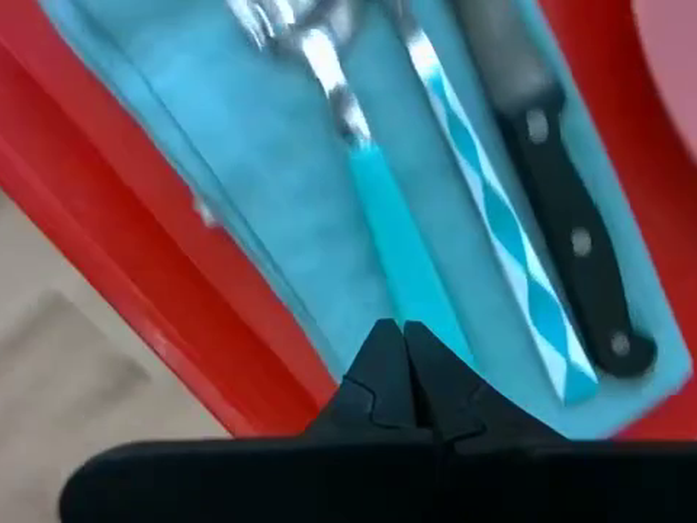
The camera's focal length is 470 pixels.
The side of the gripper that the black-handled knife @ column 552, row 173 is on is the right.
From the hand camera's perspective, the black-handled knife @ column 552, row 173 is offset from the gripper centerline by 3cm up.
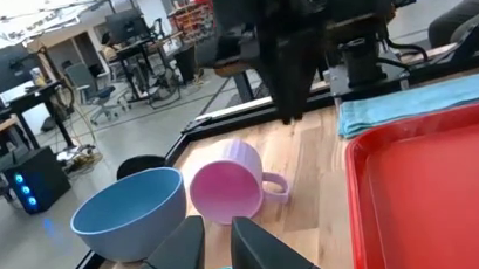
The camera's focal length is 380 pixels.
The side of the gripper that the pink cup @ column 227, row 188 is on is the right.
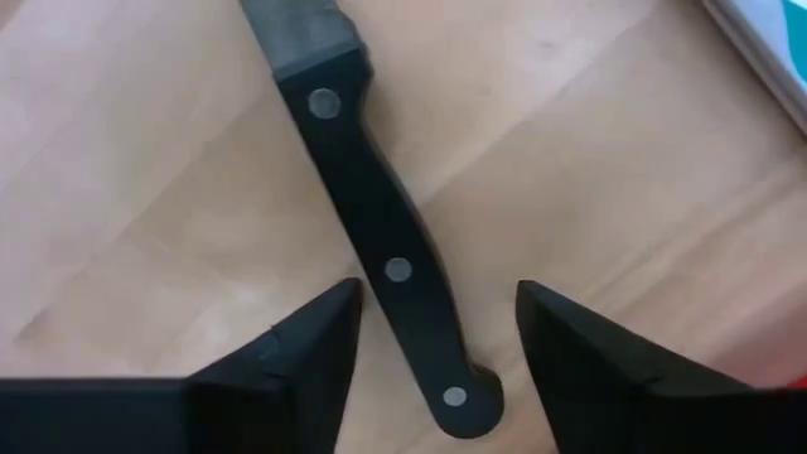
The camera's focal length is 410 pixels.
The side of the gripper that the black-handled knife @ column 380, row 216 is on is the left.
